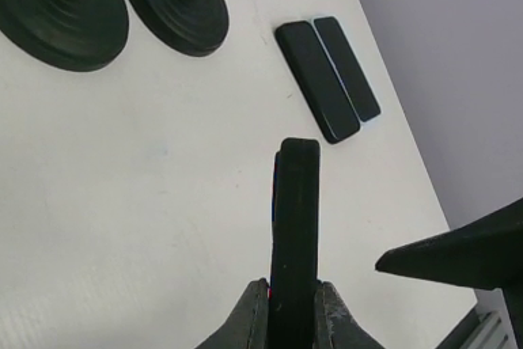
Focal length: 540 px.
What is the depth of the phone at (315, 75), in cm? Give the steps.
Actual size ≈ 14.9 cm
Opposite edges: (290, 23), (346, 137)
Size in pixels = sqrt((346 - 290)^2 + (137 - 23)^2) = 127 px
Depth = focal length * actual size / size in pixels = 540 * 14.9 / 127 = 63.4 cm
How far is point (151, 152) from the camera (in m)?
0.424
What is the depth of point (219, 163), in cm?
47.9
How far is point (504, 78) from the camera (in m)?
0.786
